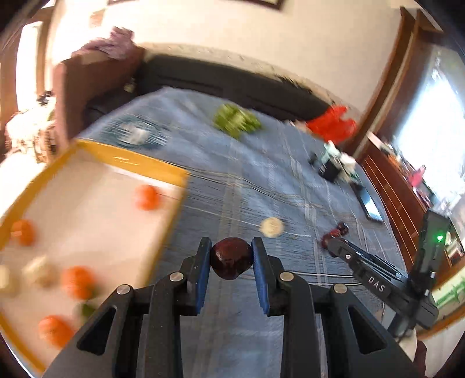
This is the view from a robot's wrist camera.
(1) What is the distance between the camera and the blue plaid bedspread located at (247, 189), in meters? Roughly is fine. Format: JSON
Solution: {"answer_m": 0.31}
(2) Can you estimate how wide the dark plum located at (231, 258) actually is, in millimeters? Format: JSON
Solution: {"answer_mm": 29}
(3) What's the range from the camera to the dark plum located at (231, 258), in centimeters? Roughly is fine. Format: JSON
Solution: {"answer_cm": 10}
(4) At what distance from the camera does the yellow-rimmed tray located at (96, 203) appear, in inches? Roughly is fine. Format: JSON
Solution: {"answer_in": 8}
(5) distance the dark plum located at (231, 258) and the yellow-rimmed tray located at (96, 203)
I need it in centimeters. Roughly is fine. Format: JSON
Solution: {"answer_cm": 21}
